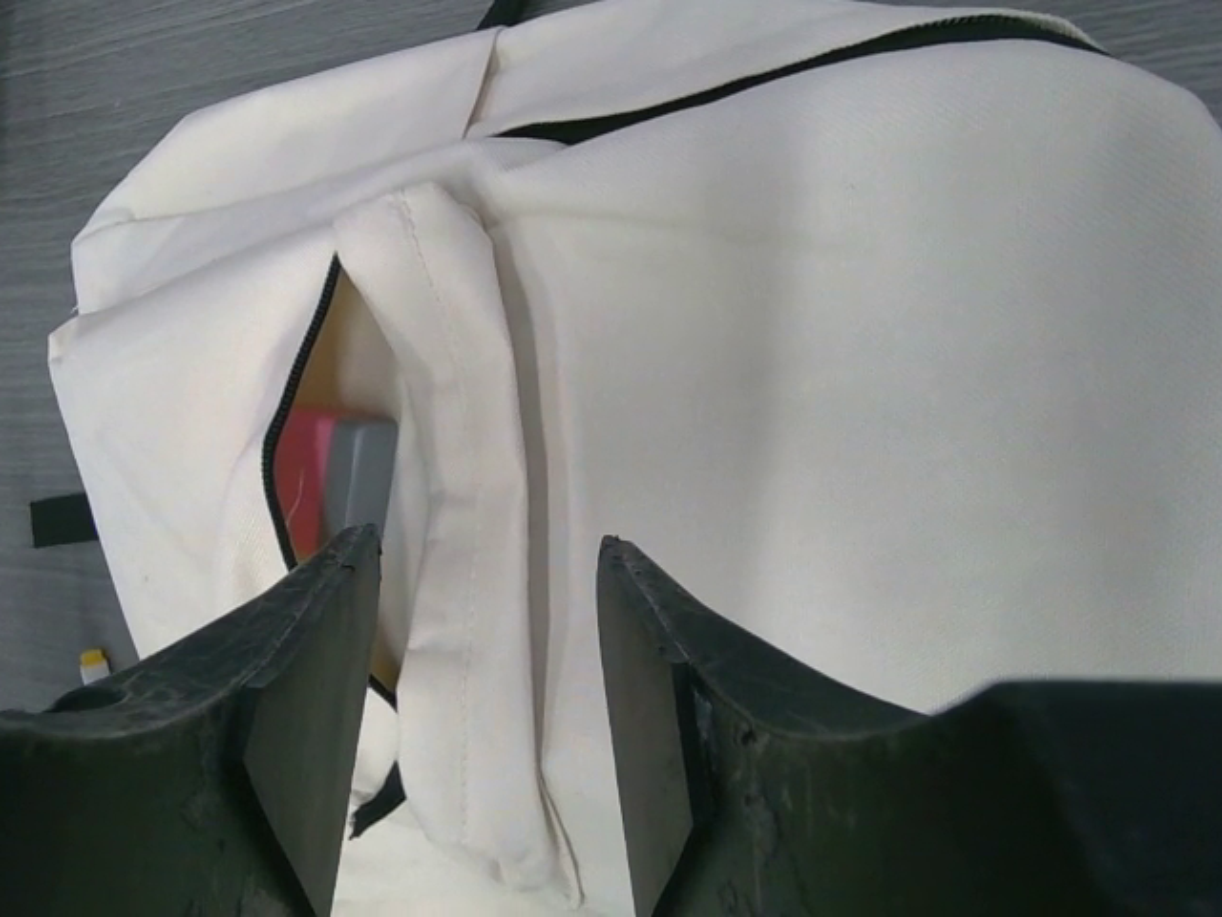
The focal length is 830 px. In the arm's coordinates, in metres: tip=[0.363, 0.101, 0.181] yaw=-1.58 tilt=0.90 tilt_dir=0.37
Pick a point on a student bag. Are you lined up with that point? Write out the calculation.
Student bag: at (871, 383)
Where the gripper would land, going straight down: (615, 507)
Error right in the image ~ 0.063 m
Error up in the image ~ 0.033 m
Image right, in the arm's axes = (cos(yaw), sin(yaw)) = (cos(-1.58), sin(-1.58)) = (-0.009, -1.000)
Image up, in the arm's axes = (-sin(yaw), cos(yaw)) = (1.000, -0.009)
Move = error right * image right + error up * image up = 0.063 * (-0.009, -1.000) + 0.033 * (1.000, -0.009) = (0.032, -0.063) m
Goal = tip + move = (0.363, 0.101) + (0.032, -0.063) = (0.395, 0.038) m
Length of the move = sqrt(0.032**2 + (-0.063)**2) = 0.071 m
Lined up (within 0.02 m)? 0.071 >= 0.02, so no
